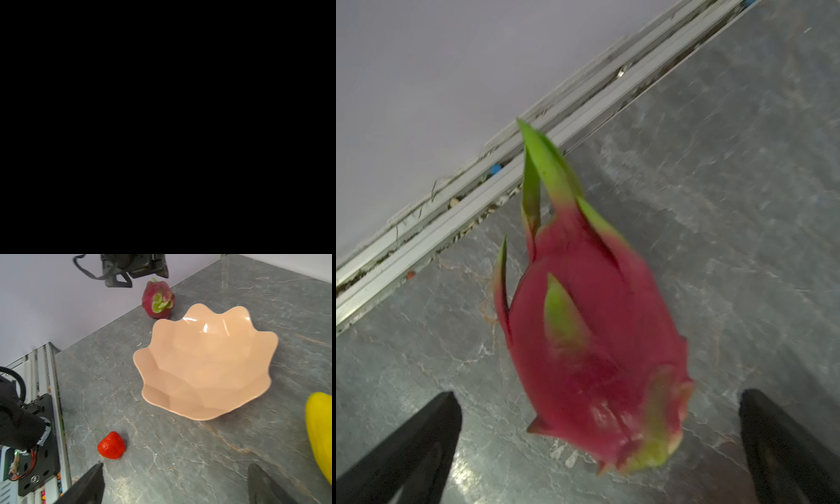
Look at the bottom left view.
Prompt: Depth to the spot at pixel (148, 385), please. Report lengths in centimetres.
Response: 30.3 cm.

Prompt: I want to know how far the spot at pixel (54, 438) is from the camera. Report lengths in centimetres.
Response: 35.0 cm.

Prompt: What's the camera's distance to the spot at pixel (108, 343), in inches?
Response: 19.2 in.

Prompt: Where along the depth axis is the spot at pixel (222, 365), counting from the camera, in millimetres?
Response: 336 mm.

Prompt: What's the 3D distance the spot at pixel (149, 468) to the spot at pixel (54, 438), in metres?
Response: 0.215 m.

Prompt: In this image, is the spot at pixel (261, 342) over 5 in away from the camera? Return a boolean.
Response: True

